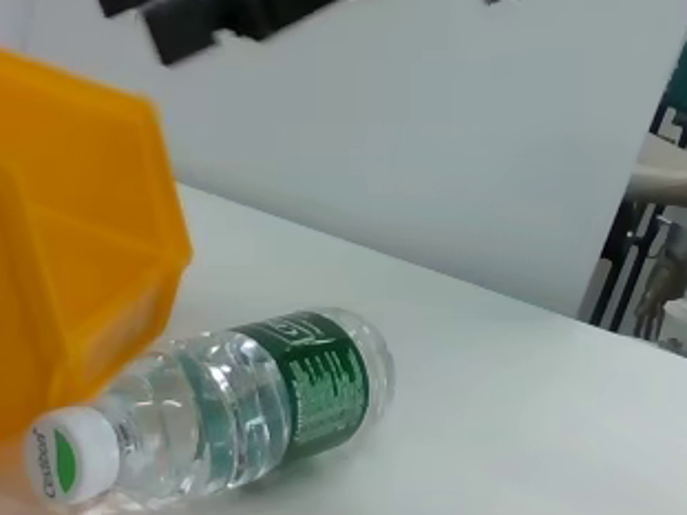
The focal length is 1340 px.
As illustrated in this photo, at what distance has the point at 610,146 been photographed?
0.83 metres

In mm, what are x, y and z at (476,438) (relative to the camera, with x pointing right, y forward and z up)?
(62, 641, -85)

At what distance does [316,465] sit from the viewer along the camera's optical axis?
22.29 inches

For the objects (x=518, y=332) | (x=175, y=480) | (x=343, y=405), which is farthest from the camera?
(x=518, y=332)

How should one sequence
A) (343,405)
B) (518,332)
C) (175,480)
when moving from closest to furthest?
(175,480) < (343,405) < (518,332)

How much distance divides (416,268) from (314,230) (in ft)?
0.23

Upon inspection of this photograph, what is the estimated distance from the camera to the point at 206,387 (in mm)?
488

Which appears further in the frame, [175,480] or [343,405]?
[343,405]

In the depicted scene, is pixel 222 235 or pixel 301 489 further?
pixel 222 235

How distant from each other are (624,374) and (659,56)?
0.19m

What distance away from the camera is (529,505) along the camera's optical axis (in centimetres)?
59.2

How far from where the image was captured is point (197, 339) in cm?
50.8

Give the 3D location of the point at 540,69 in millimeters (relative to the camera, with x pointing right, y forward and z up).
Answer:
(119, 827, 115)

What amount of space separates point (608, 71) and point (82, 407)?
1.539 feet

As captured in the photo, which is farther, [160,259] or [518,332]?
[518,332]

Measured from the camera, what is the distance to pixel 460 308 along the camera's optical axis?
80.6 cm

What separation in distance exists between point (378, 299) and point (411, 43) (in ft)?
0.56

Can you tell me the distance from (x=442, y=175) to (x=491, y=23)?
100 millimetres

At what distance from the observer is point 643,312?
2447mm

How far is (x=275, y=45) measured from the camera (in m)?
0.85

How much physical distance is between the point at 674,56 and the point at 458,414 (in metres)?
0.28

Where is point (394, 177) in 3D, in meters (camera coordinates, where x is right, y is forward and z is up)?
(0.032, 0.862, 0.051)

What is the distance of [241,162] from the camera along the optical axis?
87.8cm
